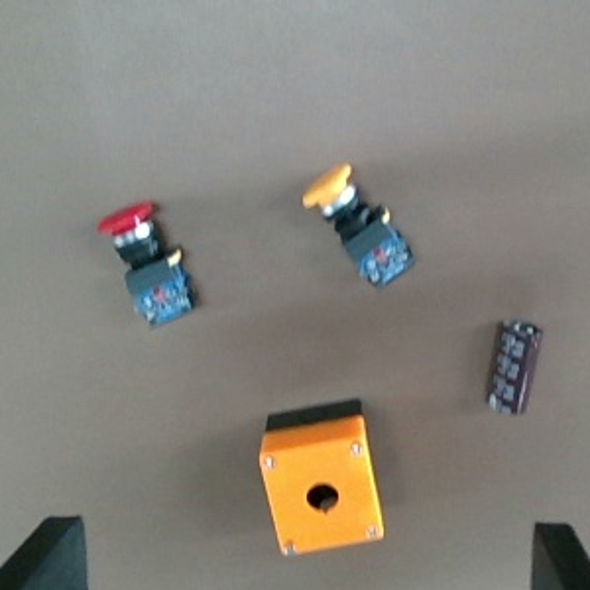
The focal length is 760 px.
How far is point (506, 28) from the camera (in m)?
0.497
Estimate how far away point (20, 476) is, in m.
0.562
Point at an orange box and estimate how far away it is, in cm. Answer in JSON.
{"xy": [315, 449], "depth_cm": 50.0}
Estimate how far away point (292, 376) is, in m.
0.552
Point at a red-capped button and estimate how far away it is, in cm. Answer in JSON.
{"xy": [132, 217], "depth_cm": 49.6}
